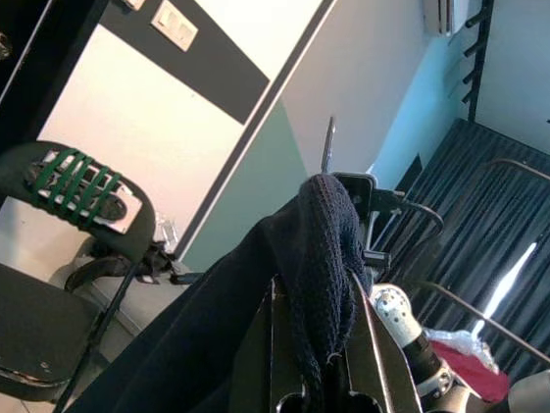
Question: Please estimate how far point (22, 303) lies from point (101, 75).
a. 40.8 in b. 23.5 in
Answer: b.

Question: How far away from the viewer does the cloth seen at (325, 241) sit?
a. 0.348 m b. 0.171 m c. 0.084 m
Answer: c.

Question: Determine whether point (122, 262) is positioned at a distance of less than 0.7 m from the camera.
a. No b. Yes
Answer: a.

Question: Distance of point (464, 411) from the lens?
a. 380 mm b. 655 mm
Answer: a.

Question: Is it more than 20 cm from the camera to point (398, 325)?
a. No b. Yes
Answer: b.

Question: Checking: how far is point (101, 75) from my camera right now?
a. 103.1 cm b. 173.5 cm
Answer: a.

